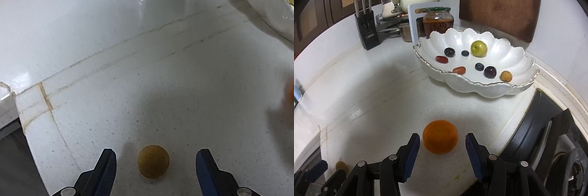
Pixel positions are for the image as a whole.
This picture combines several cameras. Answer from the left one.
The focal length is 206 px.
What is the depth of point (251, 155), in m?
0.152
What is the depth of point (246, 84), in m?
0.196
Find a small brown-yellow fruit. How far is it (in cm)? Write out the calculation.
Location: (153, 160)
Opposite edges: (153, 144), (153, 179)
Span in the image = 179 − 144 = 35 px
True span ≈ 2.4 cm
Depth = focal length × true span / span in the image = 206 × 2.4 / 35 = 14.1 cm
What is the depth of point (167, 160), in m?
0.135
